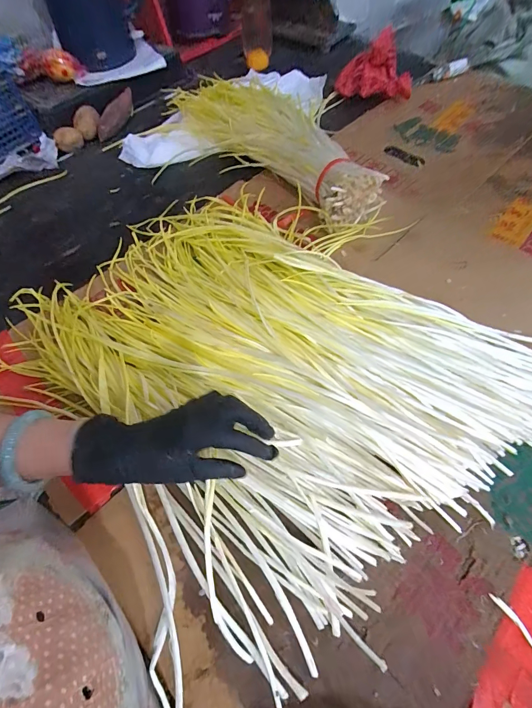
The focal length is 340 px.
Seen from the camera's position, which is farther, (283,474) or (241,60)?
(241,60)

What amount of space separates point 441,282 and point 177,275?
379mm

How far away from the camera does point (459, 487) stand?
1.109 ft

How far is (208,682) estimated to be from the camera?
0.28 metres

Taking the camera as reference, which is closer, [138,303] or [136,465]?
[136,465]

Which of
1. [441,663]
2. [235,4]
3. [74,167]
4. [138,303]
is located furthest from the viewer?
[235,4]

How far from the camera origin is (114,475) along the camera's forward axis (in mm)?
293

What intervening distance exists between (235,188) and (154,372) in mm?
370

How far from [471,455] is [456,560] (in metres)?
0.10

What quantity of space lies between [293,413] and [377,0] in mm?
1235

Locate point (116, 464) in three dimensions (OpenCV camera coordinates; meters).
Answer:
(-0.130, 0.097, 0.291)

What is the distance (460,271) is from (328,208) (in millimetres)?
210

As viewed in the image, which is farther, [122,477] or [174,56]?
[174,56]

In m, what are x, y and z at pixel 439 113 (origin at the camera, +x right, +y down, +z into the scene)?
(0.343, -0.475, 0.673)

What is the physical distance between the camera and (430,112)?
673 mm

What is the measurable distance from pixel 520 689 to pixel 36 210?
2.973 ft

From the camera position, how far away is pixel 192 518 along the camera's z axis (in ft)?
1.13

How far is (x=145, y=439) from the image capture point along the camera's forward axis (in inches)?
11.87

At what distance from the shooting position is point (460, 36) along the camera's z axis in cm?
118.8

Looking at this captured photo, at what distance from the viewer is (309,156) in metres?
0.52

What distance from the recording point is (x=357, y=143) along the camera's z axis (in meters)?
0.64

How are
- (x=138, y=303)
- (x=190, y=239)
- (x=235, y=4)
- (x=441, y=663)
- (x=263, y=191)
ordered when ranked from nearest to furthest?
(x=441, y=663) < (x=138, y=303) < (x=190, y=239) < (x=263, y=191) < (x=235, y=4)

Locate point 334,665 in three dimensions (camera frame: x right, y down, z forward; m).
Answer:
(0.059, 0.272, 0.288)
